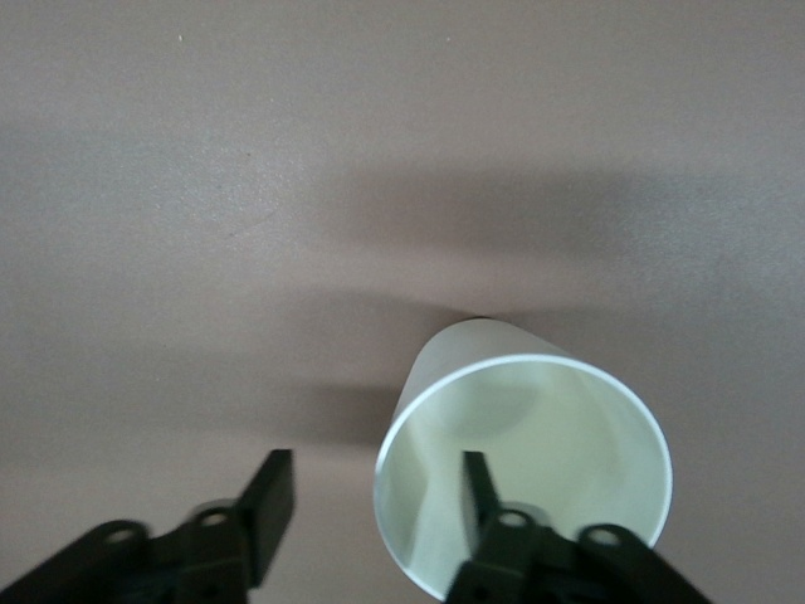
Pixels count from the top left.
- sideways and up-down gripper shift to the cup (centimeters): 7 to the right / 1 up
